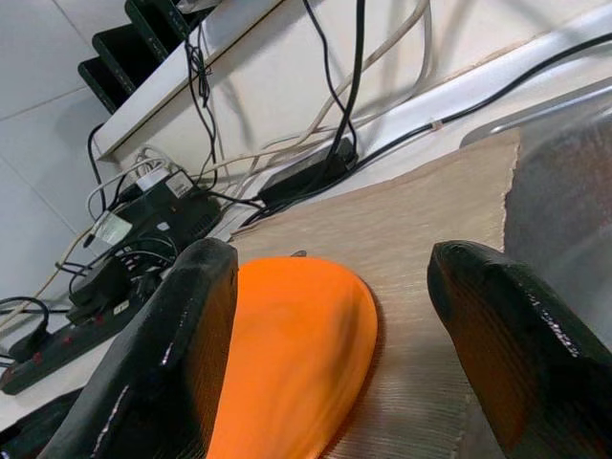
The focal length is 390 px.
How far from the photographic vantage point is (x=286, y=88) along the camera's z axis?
0.494 m

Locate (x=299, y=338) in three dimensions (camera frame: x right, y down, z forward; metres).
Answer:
(-0.004, 0.065, 0.215)

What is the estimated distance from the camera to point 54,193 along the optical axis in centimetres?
69.8

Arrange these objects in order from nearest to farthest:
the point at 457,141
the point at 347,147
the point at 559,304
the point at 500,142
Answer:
the point at 559,304 < the point at 500,142 < the point at 457,141 < the point at 347,147

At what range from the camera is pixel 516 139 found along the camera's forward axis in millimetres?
266

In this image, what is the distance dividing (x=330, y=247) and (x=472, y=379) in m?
0.233

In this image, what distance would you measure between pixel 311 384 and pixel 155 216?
0.475 meters

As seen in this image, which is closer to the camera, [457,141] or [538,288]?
[538,288]

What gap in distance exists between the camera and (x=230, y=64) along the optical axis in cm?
51.2

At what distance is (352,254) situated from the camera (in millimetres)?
283

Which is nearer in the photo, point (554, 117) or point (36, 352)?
point (554, 117)

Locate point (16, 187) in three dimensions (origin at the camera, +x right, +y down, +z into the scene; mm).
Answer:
(-509, -62, 664)

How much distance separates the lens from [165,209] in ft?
1.928

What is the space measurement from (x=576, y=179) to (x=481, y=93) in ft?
0.492

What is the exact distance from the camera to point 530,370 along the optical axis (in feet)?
0.204

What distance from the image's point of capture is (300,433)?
0.544ft

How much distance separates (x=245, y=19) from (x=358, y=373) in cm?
41.1

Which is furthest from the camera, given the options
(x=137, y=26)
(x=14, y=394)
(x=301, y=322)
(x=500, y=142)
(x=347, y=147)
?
(x=137, y=26)

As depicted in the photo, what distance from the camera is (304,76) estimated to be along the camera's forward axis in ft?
1.549

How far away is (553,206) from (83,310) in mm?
511

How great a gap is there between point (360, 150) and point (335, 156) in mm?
36

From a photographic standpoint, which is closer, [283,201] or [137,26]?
[283,201]

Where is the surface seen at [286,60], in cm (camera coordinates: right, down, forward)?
(-2.5, -20.2, 47.2)
